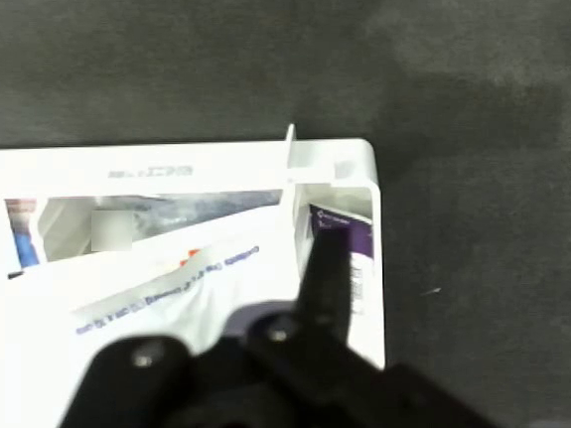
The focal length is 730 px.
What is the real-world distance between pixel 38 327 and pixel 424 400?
8.78 inches

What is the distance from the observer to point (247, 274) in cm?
29.5

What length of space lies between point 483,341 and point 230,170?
157 mm

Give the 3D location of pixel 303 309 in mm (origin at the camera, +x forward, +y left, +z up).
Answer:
(126, -3, -16)

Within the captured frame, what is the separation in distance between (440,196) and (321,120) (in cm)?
6.2

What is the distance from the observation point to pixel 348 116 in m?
0.294

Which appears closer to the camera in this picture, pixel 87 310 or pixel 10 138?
pixel 87 310

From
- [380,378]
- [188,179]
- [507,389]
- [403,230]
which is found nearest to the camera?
[380,378]

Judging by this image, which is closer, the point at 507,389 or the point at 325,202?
the point at 325,202

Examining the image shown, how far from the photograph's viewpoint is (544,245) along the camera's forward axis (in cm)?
31.8

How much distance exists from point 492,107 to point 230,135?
0.352ft

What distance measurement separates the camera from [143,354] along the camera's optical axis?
0.359 feet

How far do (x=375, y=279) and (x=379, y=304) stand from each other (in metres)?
0.012

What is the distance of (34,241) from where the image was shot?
0.910 ft

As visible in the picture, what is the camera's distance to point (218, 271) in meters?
0.292

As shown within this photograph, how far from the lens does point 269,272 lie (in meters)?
0.297

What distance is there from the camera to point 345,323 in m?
0.134

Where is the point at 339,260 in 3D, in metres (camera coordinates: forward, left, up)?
(0.139, -0.010, -0.009)

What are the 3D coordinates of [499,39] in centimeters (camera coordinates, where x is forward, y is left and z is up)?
(26.9, -8.2, 6.8)

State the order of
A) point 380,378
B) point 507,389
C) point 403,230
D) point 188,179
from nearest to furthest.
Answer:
point 380,378
point 188,179
point 403,230
point 507,389

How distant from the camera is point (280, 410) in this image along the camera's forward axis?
111 millimetres

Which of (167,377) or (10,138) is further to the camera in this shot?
(10,138)

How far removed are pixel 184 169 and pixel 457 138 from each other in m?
0.109
